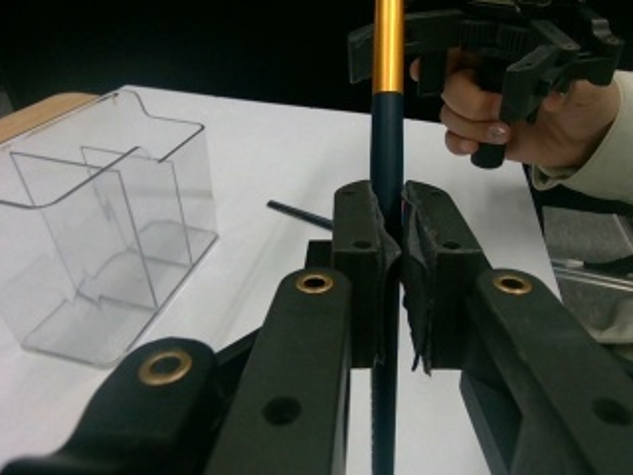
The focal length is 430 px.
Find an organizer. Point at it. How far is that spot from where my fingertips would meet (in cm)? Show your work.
Where the fingertips would meet: at (396, 245), depth ≈ 11.2 cm
Organizer: at (76, 208), depth ≈ 18.0 cm
Forward = object depth - fingertip depth = 18.0 - 11.2 = 6.8 cm
Right of the fingertips ≈ -12.9 cm
Down from the fingertips ≈ -1.4 cm
Total distance = sqrt(forward^2 + right^2 + down^2) = sqrt(6.8^2 + (-12.9)^2 + (-1.4)^2) = 14.6 cm
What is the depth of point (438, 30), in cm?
24.6
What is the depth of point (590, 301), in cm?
155.3
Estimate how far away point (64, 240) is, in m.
0.182
